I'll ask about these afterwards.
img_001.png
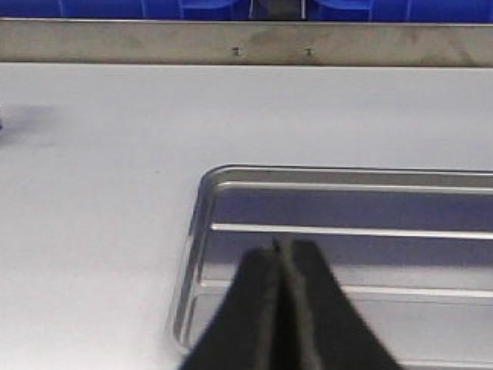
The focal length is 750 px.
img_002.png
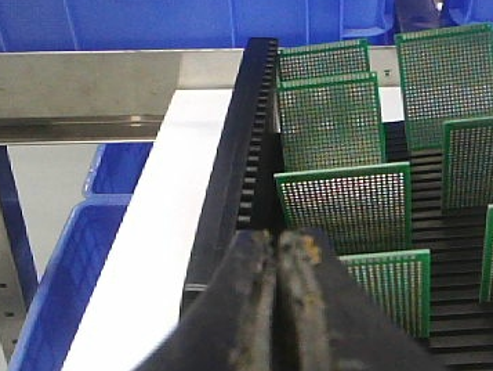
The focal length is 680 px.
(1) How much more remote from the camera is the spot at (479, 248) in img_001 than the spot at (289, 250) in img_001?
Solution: 283 millimetres
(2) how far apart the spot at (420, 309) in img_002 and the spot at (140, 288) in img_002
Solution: 168 millimetres
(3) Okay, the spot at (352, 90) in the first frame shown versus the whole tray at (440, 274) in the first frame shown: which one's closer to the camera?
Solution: the whole tray at (440, 274) in the first frame shown
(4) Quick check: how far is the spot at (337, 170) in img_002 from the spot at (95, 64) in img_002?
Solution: 360 millimetres
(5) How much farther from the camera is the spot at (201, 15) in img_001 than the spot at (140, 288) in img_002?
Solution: 179 millimetres
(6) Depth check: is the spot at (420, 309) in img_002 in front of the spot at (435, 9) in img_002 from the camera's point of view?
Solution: yes
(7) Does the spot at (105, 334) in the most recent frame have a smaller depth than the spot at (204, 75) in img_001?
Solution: yes
